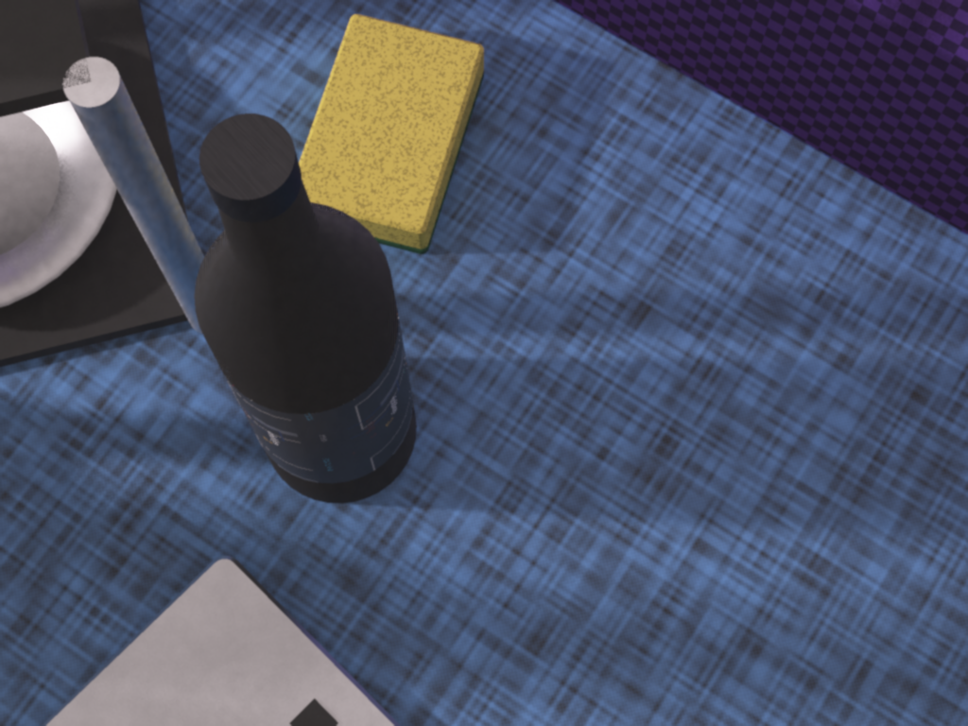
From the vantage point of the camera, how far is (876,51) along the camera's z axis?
979mm

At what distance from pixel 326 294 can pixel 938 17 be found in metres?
0.523

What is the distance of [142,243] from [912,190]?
22.53 inches

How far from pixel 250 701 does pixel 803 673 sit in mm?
259

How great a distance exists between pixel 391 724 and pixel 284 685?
53 millimetres

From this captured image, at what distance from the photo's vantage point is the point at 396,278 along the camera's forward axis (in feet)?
2.591

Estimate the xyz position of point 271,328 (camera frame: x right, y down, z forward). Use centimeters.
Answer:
(-7.6, -1.2, 55.3)

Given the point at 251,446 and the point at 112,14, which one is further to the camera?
the point at 112,14

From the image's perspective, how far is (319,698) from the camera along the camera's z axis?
0.709m

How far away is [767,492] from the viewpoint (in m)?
0.751

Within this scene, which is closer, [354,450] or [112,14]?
[354,450]

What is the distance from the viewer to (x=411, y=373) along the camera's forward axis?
0.773 meters

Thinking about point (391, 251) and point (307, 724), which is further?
point (391, 251)

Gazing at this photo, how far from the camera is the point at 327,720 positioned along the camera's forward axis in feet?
2.313

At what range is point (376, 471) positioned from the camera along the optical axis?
0.719 metres

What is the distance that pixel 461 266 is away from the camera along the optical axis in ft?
2.597

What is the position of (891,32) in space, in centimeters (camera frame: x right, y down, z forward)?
(25.4, -20.5, 95.4)
